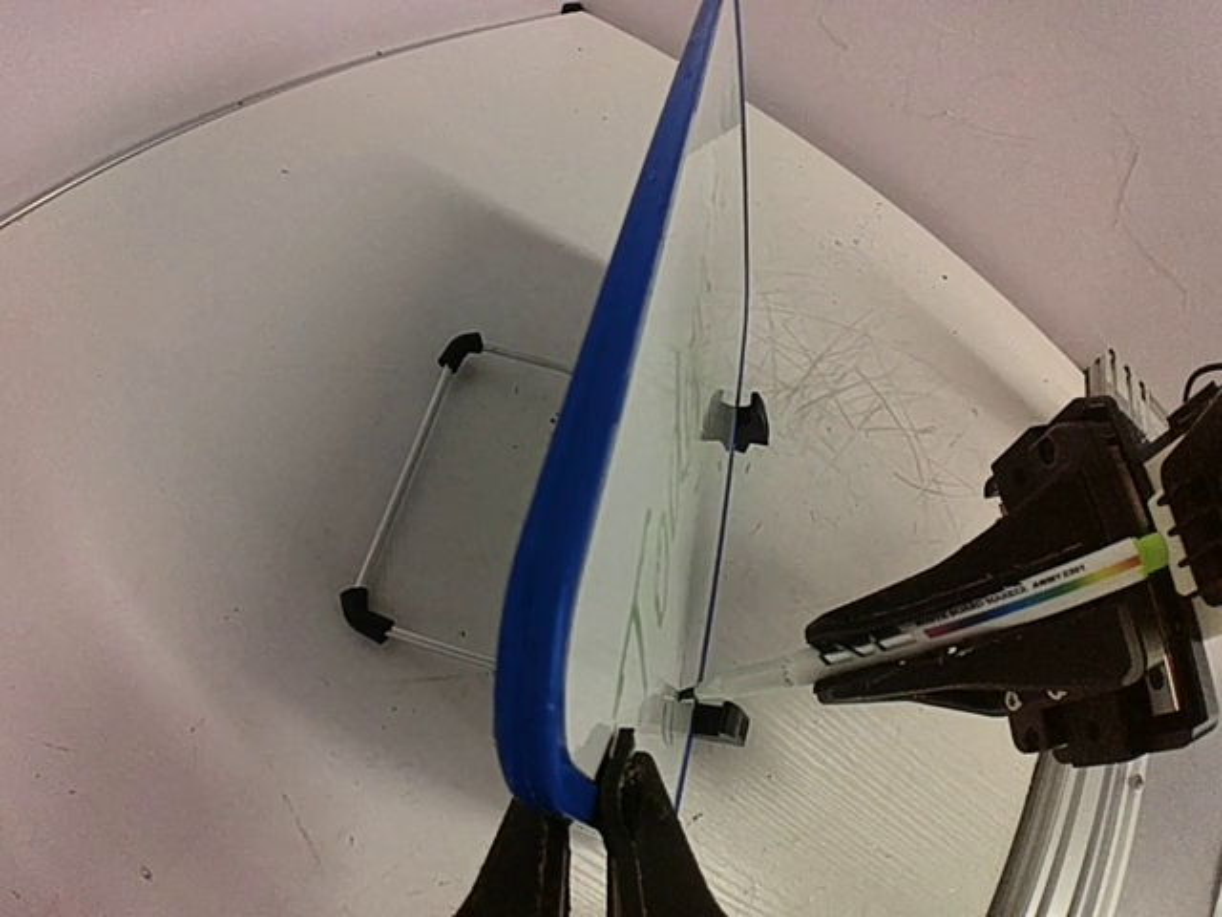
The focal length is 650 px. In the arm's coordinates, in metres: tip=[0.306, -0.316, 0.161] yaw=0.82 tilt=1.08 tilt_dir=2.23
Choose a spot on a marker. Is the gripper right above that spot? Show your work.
Marker: at (955, 621)
Where the gripper would land: (478, 815)
Offset right in the picture ≈ 0.089 m
Offset up in the picture ≈ 0.032 m
Picture right, in the arm's axes = (cos(yaw), sin(yaw)) = (cos(0.82), sin(0.82)) = (0.682, 0.731)
Picture up, in the arm's axes = (-sin(yaw), cos(yaw)) = (-0.731, 0.682)
Move = offset right * picture right + offset up * picture up = 0.089 * (0.682, 0.731) + 0.032 * (-0.731, 0.682) = (0.037, 0.087) m
New position = tip + move = (0.306, -0.316) + (0.037, 0.087) = (0.343, -0.229) m
Distance to move = sqrt(0.037^2 + 0.087^2) = 0.095 m
Lined up (within 0.02 m)? 0.095 >= 0.02, so no
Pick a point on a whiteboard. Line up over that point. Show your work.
Whiteboard: at (573, 478)
Where the gripper would land: (478, 815)
Offset right in the picture ≈ -0.018 m (as if seen from straight overhead; perspective puts the point's pixel right of the landing spot)
Offset up in the picture ≈ 0.022 m
Picture right, in the arm's axes = (cos(yaw), sin(yaw)) = (cos(0.82), sin(0.82)) = (0.682, 0.731)
Picture up, in the arm's axes = (-sin(yaw), cos(yaw)) = (-0.731, 0.682)
Move = offset right * picture right + offset up * picture up = -0.018 * (0.682, 0.731) + 0.022 * (-0.731, 0.682) = (-0.028, 0.002) m
New position = tip + move = (0.306, -0.316) + (-0.028, 0.002) = (0.278, -0.314) m
Distance to move = sqrt((-0.028)^2 + 0.002^2) = 0.028 m
Lined up to begin with (within 0.02 m)? 0.028 >= 0.02, so no
